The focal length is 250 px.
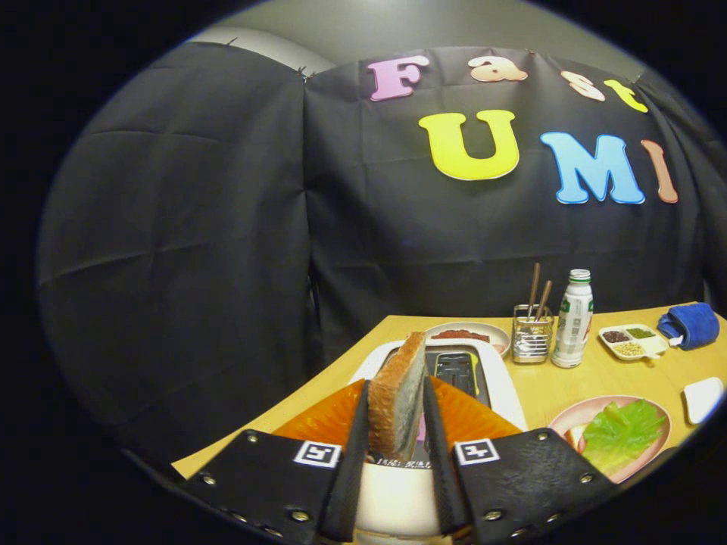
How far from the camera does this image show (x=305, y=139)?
2.598 ft

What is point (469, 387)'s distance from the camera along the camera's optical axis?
141mm

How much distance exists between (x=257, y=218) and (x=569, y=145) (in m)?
0.986

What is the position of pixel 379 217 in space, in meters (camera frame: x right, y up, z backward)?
(0.044, 0.191, -0.734)

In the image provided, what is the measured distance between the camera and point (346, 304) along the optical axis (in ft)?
2.735

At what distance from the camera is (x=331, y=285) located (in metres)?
0.845

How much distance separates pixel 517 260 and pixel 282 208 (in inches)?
28.94

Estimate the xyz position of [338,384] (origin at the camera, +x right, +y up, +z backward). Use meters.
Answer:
(-0.051, -0.232, -0.407)

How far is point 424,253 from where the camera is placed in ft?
2.288

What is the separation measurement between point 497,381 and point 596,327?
52.7 cm

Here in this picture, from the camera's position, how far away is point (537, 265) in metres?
0.416

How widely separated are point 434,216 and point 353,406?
657 millimetres

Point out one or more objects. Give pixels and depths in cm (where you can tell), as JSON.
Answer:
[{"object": "pink plate", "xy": [565, 415], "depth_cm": 17.6}, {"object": "white bottle", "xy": [575, 318], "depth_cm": 28.5}, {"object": "small white dish", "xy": [703, 397]}, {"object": "divided snack tray", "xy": [631, 341]}, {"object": "blue cloth", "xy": [691, 323]}, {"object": "white toaster", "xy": [507, 397], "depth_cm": 11.6}]

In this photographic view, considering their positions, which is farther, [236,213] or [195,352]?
[236,213]

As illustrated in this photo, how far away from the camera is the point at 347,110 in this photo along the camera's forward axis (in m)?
0.724

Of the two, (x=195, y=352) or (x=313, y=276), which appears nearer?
(x=195, y=352)

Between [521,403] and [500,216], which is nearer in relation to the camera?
[521,403]

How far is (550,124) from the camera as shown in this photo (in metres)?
0.469
